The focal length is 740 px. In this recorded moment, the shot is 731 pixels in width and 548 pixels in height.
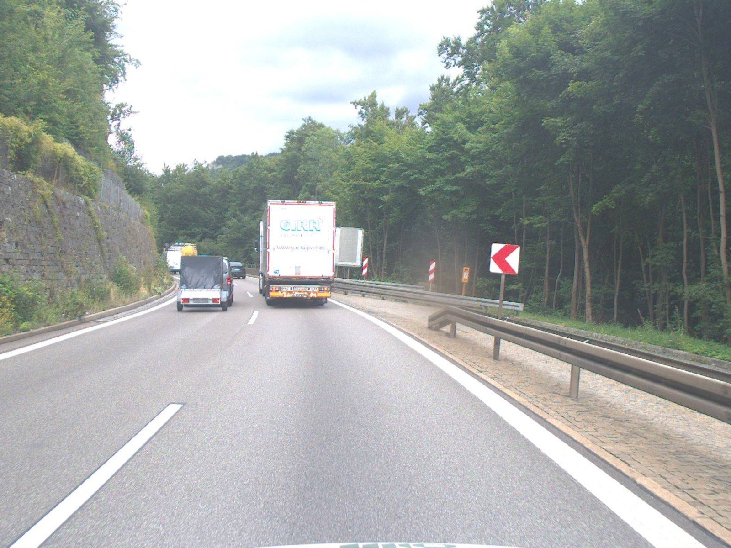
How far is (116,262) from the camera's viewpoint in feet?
101

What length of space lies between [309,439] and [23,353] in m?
8.52

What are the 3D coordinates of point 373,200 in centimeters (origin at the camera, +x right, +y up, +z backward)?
(57, 549, -5758)

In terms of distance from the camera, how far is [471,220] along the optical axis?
167 ft

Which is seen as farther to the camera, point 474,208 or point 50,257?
point 474,208

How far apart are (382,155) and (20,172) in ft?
104

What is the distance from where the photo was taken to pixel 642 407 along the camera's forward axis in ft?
30.6

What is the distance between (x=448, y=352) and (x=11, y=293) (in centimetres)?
964

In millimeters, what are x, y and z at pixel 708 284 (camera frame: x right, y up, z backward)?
(10742, -309, -23172)

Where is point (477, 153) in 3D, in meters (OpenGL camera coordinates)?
(6.22, 6.41, -41.02)

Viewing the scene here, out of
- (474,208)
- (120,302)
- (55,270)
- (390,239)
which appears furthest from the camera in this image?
(390,239)

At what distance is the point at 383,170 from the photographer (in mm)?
50741

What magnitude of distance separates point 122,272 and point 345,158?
28377 millimetres

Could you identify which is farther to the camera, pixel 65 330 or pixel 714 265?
pixel 714 265

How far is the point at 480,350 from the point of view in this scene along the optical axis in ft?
47.7

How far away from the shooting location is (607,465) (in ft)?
19.5

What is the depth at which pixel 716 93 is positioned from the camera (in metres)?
22.2

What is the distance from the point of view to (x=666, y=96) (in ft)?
83.2

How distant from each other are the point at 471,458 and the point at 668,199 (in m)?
24.3

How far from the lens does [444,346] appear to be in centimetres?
1439

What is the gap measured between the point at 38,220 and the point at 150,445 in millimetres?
16678

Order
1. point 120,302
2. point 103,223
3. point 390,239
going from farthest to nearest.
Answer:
1. point 390,239
2. point 103,223
3. point 120,302

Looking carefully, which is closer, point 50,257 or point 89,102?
point 50,257
